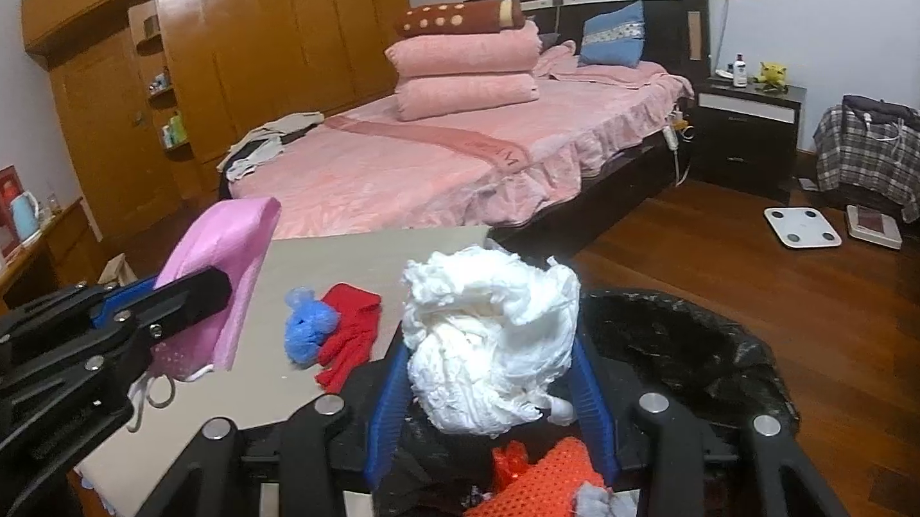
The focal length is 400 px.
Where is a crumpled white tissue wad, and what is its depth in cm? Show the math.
Position in the image: (490, 336)
Opposite edges: (404, 338), (573, 343)
Size in pixels = sqrt((573 - 404)^2 + (343 - 338)^2) = 169 px
True size ≈ 4.6 cm
Distance = focal length * true size / size in pixels = 400 * 4.6 / 169 = 10.9 cm
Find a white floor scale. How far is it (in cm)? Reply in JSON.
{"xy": [801, 226], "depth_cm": 121.0}
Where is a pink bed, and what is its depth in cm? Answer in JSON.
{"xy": [458, 150], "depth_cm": 114.3}
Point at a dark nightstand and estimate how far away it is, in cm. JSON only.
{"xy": [747, 131], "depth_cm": 139.3}
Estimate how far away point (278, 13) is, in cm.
262.4
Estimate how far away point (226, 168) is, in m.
1.558
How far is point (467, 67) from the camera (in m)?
1.471
